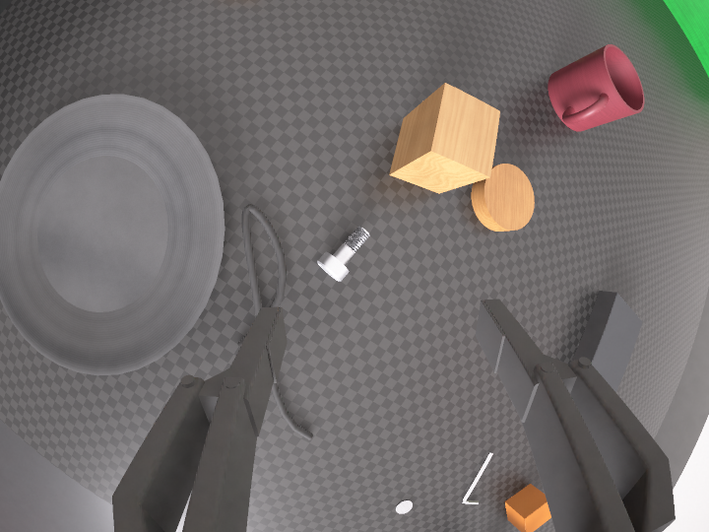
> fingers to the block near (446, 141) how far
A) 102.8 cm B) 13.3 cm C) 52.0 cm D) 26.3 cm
B) 13.3 cm
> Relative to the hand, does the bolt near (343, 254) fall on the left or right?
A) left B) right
A) left
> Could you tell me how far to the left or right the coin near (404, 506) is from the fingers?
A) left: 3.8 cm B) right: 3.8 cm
B) right: 3.8 cm
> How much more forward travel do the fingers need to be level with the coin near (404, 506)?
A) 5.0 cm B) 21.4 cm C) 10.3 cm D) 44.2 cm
A) 5.0 cm
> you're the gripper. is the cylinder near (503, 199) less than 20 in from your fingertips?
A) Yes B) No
A) Yes
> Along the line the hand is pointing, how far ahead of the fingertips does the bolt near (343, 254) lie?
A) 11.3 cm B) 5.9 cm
A) 11.3 cm
